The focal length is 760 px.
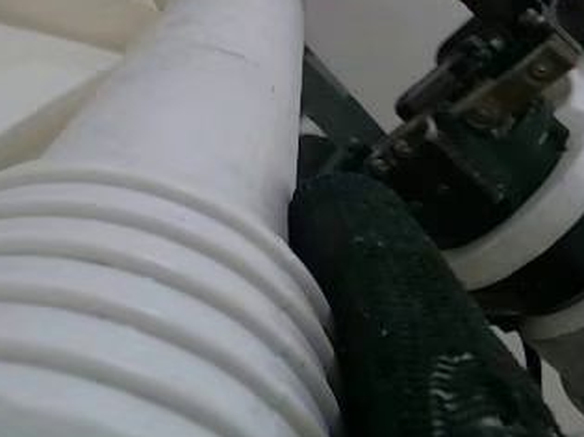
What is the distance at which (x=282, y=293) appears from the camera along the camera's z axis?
0.238ft

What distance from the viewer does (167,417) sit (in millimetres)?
64

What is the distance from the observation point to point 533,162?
20.3cm

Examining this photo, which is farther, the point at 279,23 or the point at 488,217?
the point at 488,217

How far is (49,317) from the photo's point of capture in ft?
0.224

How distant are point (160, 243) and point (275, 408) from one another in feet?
0.063

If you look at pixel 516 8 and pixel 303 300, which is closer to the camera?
pixel 303 300

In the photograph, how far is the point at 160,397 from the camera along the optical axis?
0.215ft

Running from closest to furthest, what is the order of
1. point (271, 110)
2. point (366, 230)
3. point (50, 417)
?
1. point (50, 417)
2. point (366, 230)
3. point (271, 110)

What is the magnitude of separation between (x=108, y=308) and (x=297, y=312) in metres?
0.018

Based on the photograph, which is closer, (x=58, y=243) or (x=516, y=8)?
(x=58, y=243)

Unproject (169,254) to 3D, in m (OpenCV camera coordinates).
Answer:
(-0.012, 0.004, 0.074)

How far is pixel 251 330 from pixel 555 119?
0.512ft

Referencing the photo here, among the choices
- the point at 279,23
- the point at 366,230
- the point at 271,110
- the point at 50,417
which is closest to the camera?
the point at 50,417

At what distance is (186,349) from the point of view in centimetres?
7.1

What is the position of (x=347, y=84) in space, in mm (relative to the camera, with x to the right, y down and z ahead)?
(56, -136, 762)

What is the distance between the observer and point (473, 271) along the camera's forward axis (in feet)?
0.699

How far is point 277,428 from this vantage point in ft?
0.230

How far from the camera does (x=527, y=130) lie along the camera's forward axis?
0.663ft

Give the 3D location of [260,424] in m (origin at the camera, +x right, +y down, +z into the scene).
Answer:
(-0.003, 0.018, 0.069)
